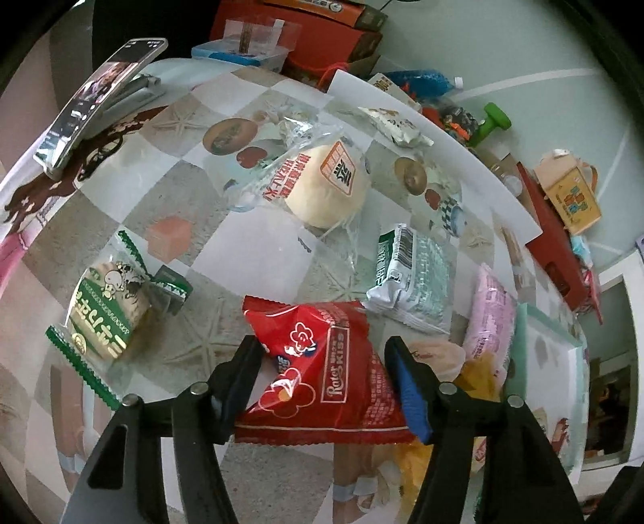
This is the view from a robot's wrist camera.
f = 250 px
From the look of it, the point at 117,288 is 89 mm from the camera.
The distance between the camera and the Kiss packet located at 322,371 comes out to 87 mm.
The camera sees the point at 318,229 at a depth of 165 mm.
